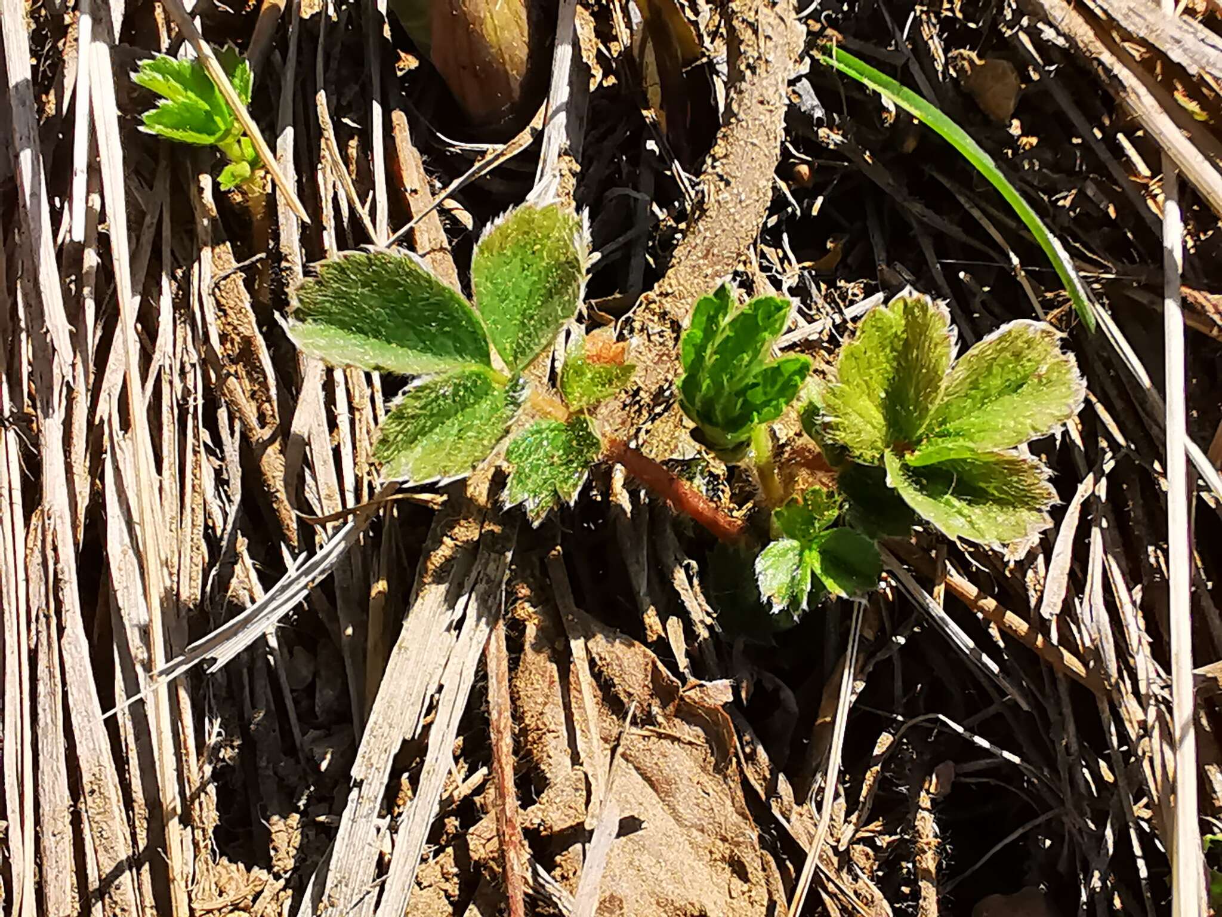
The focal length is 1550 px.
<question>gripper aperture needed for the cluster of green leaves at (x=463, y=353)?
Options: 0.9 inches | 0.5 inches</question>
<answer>0.9 inches</answer>
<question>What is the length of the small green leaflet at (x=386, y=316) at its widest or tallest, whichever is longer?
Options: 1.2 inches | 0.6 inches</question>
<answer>0.6 inches</answer>
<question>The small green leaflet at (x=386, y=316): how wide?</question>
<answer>0.3 inches</answer>
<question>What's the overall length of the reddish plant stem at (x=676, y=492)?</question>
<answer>0.5 inches</answer>
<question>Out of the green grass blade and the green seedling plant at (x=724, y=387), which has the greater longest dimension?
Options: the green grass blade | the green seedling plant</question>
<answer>the green seedling plant</answer>
